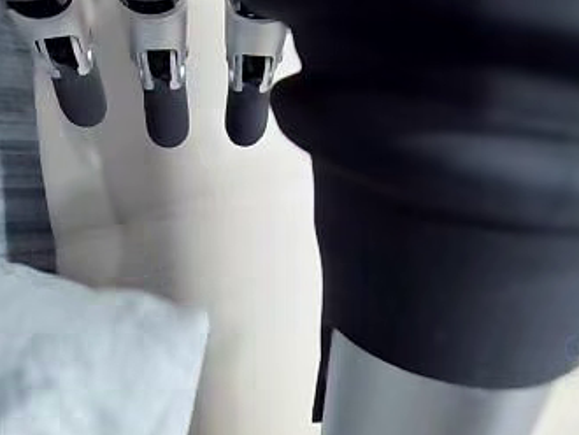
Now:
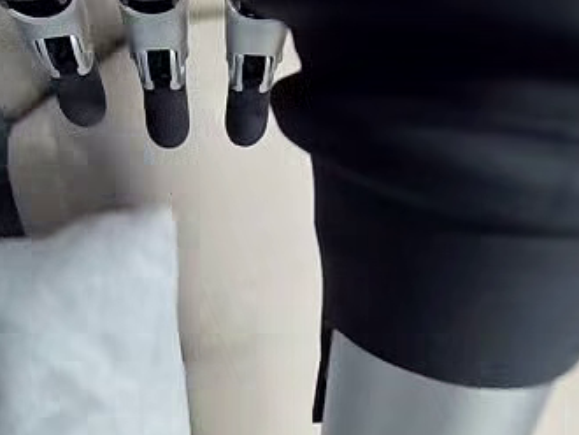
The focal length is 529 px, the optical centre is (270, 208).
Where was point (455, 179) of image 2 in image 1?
on the gripper
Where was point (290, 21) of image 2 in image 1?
on the gripper
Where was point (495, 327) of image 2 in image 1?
on the gripper
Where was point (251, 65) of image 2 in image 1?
on the gripper
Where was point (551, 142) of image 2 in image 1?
on the gripper
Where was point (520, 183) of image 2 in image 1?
on the gripper
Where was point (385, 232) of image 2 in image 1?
on the gripper
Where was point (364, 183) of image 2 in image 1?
on the gripper
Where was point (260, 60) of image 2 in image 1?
on the gripper
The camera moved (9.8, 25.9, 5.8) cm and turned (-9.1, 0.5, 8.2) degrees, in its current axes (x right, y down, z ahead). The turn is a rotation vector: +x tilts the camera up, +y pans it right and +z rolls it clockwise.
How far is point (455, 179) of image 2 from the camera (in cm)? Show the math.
In image 1: it moves with the camera, so can't triangulate
Depth ≈ 6.4 cm
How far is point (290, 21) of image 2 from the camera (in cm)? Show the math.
In image 1: it moves with the camera, so can't triangulate
Depth ≈ 7.2 cm
